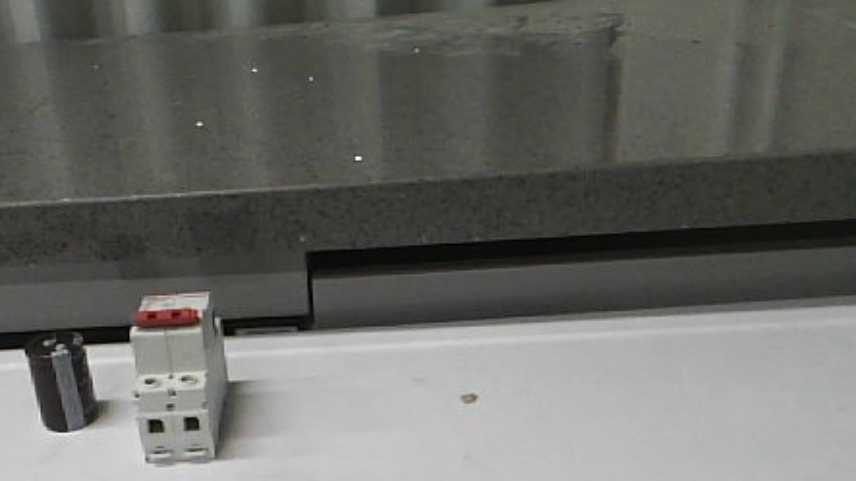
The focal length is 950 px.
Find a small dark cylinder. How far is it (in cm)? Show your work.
Location: (57, 352)
Opposite edges: (51, 332), (73, 430)
Size in the image = √((73 - 51)² + (430 - 332)²) = 100 px
Actual size ≈ 5.3 cm
Distance = focal length · actual size / size in the image = 950 · 5.3 / 100 = 50.4 cm
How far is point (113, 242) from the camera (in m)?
0.55
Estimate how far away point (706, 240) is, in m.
0.57
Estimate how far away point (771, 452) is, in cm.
43.5
